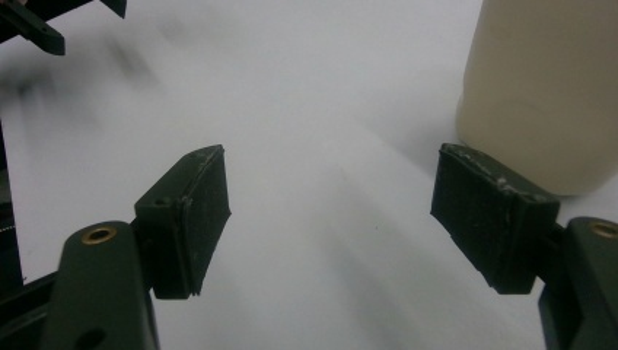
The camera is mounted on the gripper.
Tell me how far into the scene the cup at pixel 544,88 sits, measured from the camera. Reply in plain English.
In this image, the depth of the cup at pixel 544,88 is roughly 13.0 centimeters.
Which one is more distant from the lens: the spot at pixel 561,327 or the spot at pixel 404,225? Reply in plain English.
Between the spot at pixel 561,327 and the spot at pixel 404,225, the more distant from the lens is the spot at pixel 404,225.
Using depth, how far is the spot at pixel 410,324 from the cup at pixel 544,88? Reply in plain English.
The spot at pixel 410,324 and the cup at pixel 544,88 sit about 11.6 centimeters from each other.
What's the depth to the spot at pixel 146,88? Reply in plain English.
The camera's distance to the spot at pixel 146,88 comes out to 30.7 centimeters.
How much farther into the scene does the spot at pixel 31,105 lie than the spot at pixel 48,140? Reply in plain English.
Compared with the spot at pixel 48,140, the spot at pixel 31,105 is farther from the lens by 4.7 centimeters.
I want to know how far the spot at pixel 569,54 is from the camera. Reply in plain English.
Along the camera's viewing axis, the spot at pixel 569,54 is 11.7 centimeters out.
How far is the spot at pixel 31,105 away from the spot at pixel 404,225? Reply in plain English.
In the real scene, the spot at pixel 31,105 and the spot at pixel 404,225 are separated by 39.7 centimeters, point to point.
From this vantage point, how far off is the spot at pixel 410,324? Reply in plain English.
From where the picture was taken, the spot at pixel 410,324 is about 14.2 centimeters away.
